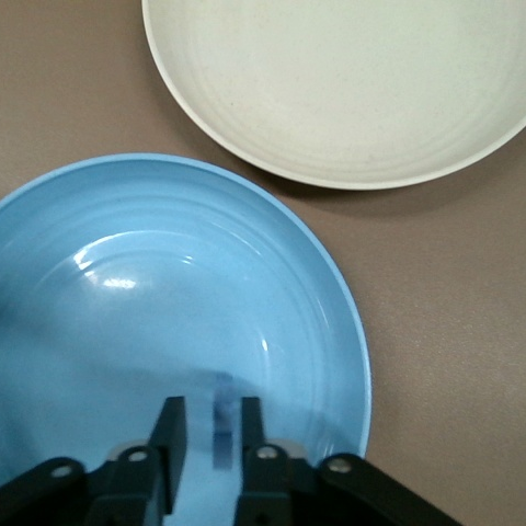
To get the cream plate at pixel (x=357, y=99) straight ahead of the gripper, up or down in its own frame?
up
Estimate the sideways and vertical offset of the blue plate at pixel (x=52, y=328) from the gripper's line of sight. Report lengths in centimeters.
7.9 centimetres left; 2.5 centimetres up
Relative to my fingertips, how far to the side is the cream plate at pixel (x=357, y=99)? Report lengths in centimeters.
7.0 centimetres right
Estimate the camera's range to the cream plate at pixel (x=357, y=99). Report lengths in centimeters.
20.9 centimetres
